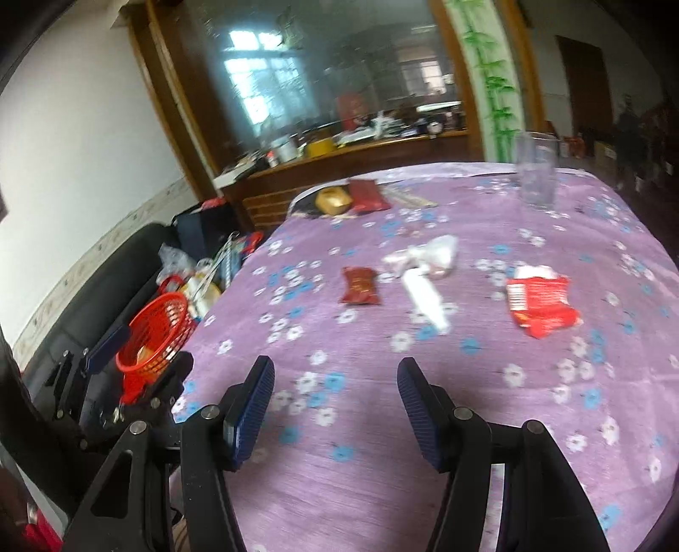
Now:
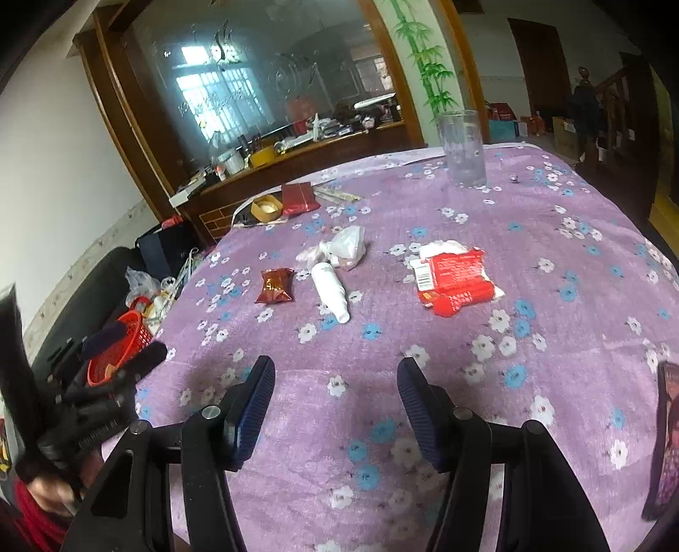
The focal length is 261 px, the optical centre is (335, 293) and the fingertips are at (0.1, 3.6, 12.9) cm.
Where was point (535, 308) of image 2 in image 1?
[604, 338]
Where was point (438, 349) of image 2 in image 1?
[531, 369]
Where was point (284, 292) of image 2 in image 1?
[371, 294]
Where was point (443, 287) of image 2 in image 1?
[533, 309]
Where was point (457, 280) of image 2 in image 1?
[543, 304]
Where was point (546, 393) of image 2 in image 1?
[614, 415]
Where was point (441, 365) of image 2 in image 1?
[534, 384]
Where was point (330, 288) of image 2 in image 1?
[429, 297]
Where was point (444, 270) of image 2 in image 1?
[533, 293]
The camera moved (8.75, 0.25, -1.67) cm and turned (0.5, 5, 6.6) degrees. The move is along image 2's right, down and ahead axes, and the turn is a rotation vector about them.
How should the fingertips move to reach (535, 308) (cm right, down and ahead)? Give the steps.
Match in image 1: (604, 338)
Lens distortion: too large to triangulate
Depth ≈ 21.1 cm
Right of the camera ≈ 20.7 cm
Down from the camera ≈ 1.5 cm
Offset = (right, down, depth) − fingertips = (20.7, 1.5, 21.1) − (0.1, 3.6, 12.9) = (20.6, -2.1, 8.2) cm
Between the fingers? no
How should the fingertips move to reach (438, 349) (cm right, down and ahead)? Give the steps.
Match in image 1: (531, 369)
Lens distortion: too large to triangulate
Depth ≈ 22.7 cm
Right of the camera ≈ 9.7 cm
Down from the camera ≈ 5.3 cm
Offset = (right, down, depth) − fingertips = (9.7, 5.3, 22.7) − (0.1, 3.6, 12.9) = (9.6, 1.7, 9.8) cm
Between the fingers? no
